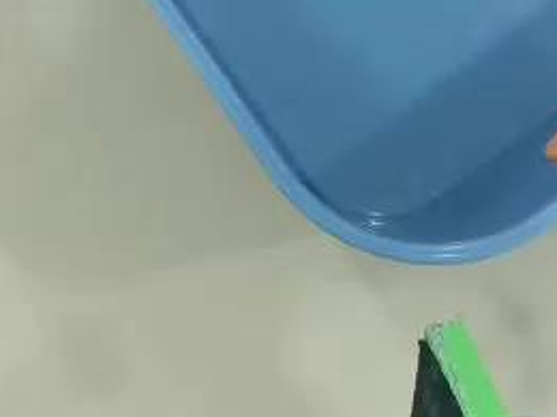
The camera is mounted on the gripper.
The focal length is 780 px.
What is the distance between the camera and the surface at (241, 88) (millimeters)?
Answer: Around 236 mm.
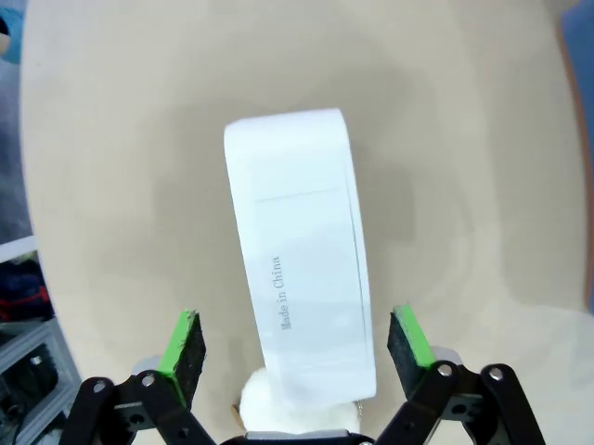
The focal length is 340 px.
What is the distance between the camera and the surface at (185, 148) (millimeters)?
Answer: Around 191 mm.
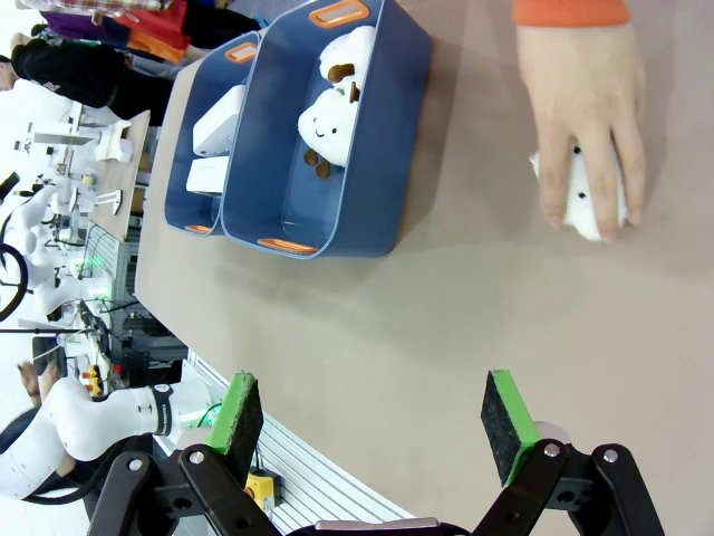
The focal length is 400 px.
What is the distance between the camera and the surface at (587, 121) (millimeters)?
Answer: Around 203 mm.
